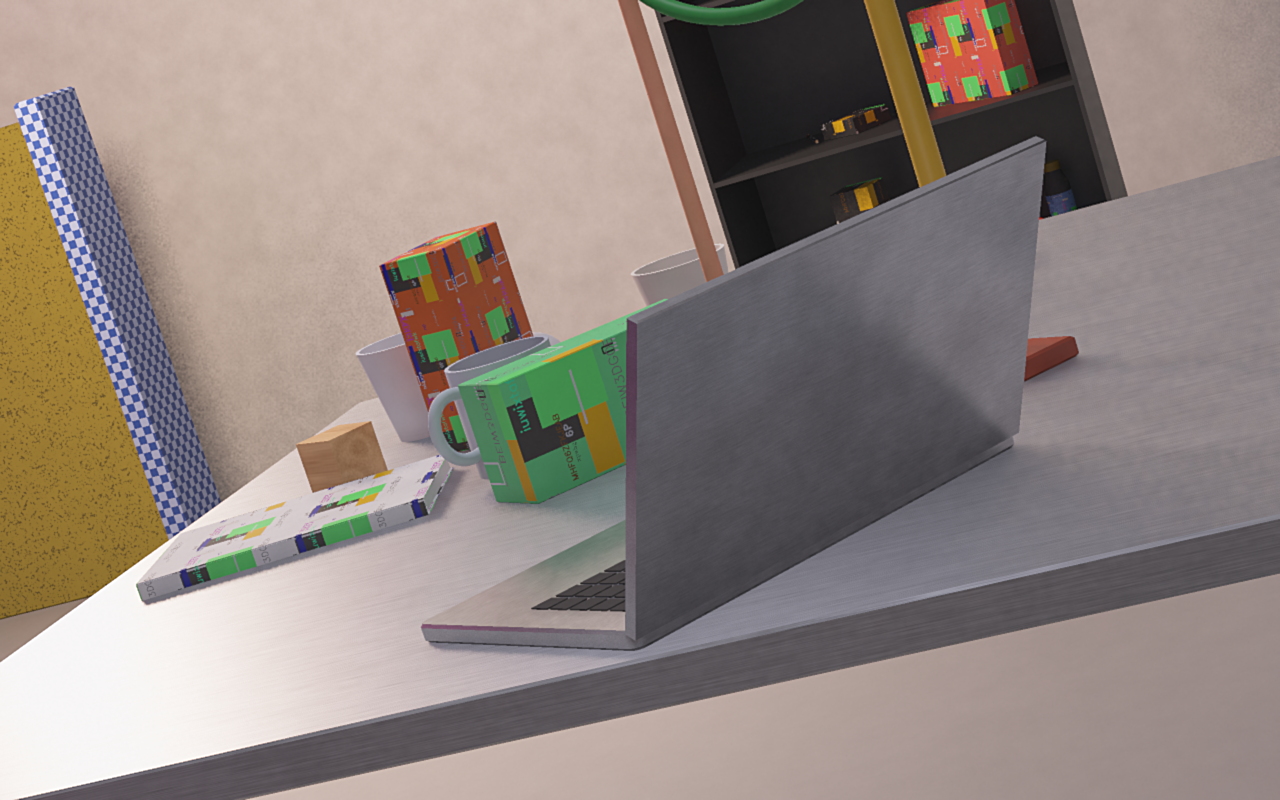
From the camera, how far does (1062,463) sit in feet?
4.98

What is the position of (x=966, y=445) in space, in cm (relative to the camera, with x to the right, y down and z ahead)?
(19.3, 2.7, 155.9)

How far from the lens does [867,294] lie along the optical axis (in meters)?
1.43

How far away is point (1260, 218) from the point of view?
6.769ft

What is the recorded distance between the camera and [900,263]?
1443mm

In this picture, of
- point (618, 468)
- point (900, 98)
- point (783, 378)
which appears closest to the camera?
point (783, 378)

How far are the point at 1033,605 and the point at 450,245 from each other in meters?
0.90

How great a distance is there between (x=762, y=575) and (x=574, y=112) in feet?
13.66

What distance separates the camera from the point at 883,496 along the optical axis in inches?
59.82

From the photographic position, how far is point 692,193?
202.7cm

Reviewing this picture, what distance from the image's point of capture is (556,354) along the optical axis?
189.6 centimetres

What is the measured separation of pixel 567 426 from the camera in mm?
1880

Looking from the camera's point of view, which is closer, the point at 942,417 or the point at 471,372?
the point at 942,417

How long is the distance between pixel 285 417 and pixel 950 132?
2072 mm

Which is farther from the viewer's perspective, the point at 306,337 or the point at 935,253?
the point at 306,337

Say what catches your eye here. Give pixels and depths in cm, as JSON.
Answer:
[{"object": "laptop", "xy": [795, 410], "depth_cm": 142.8}, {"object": "box", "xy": [454, 308], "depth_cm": 213.0}]

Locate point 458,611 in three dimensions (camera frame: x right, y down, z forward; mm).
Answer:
(-109, 127, 1577)

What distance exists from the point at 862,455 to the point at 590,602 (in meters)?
0.17
